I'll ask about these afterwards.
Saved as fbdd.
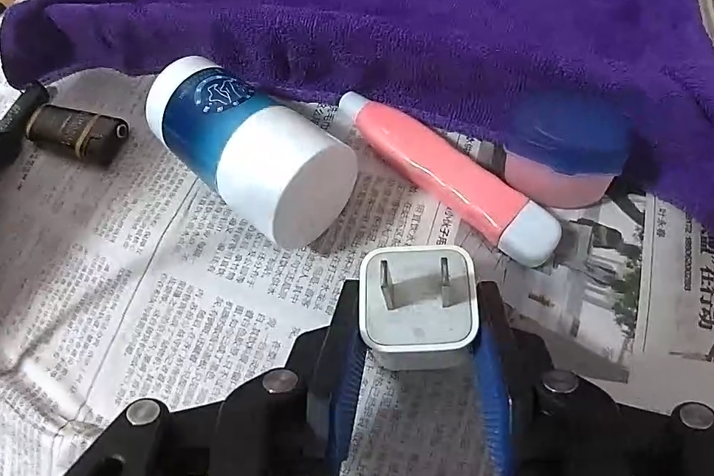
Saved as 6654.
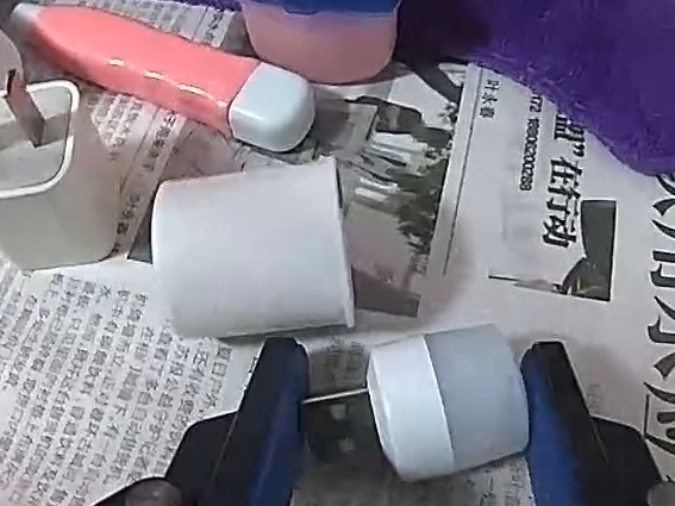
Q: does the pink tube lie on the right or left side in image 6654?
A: left
